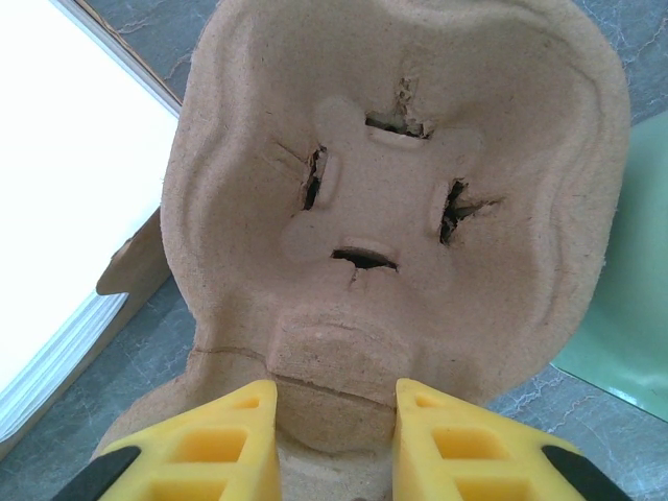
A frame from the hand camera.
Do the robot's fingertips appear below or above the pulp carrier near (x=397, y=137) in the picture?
Below.

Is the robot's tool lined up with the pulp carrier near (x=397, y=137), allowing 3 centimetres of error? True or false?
False.

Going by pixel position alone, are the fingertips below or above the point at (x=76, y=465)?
Above.

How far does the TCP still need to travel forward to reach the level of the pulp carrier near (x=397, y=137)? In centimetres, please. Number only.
6.3

